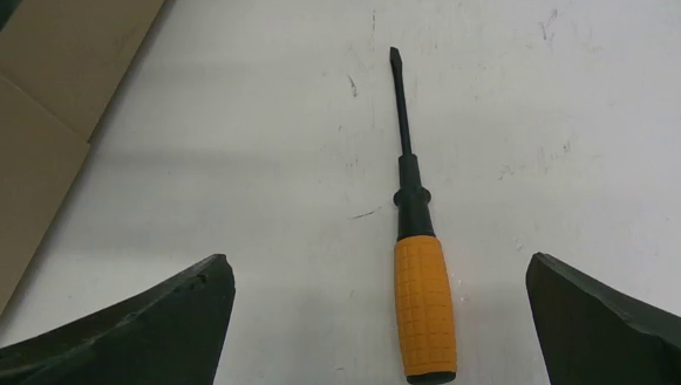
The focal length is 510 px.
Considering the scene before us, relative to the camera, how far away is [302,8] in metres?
0.278

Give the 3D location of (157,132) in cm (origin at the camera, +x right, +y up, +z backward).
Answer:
(-9.0, 2.9, -26.0)

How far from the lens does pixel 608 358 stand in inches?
3.61

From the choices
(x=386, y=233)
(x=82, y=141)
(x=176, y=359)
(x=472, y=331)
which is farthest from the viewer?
(x=82, y=141)

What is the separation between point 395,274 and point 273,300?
0.175 ft

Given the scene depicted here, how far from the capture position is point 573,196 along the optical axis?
212 millimetres

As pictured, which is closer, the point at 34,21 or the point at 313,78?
the point at 34,21

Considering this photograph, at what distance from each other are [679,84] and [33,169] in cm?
28.9

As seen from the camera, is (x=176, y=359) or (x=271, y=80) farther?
(x=271, y=80)

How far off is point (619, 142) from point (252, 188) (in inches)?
6.64

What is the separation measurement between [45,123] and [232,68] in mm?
89

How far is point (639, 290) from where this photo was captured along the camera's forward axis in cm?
19.1

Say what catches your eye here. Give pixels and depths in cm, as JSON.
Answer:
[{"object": "screwdriver", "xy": [413, 212], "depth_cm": 21.2}]

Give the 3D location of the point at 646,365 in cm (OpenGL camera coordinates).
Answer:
(5.0, -2.8, -7.7)

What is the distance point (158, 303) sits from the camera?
106 millimetres

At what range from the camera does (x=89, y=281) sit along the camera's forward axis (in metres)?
0.233

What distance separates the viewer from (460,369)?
0.191 metres

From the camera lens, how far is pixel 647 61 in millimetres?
233
